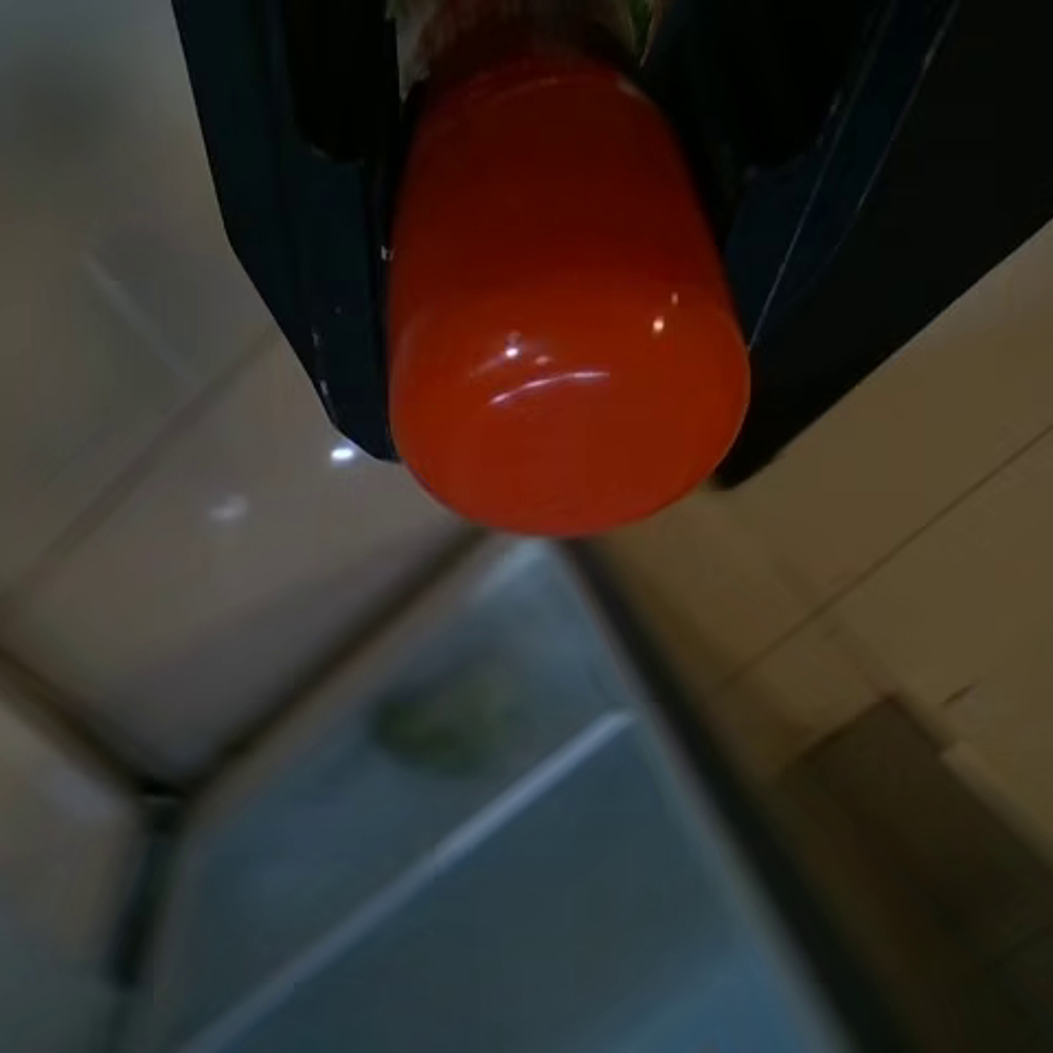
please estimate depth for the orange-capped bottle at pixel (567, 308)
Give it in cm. 5.8 cm.
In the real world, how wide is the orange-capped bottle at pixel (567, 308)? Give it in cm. 2.5 cm.
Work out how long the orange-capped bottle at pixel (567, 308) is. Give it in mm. 38 mm.
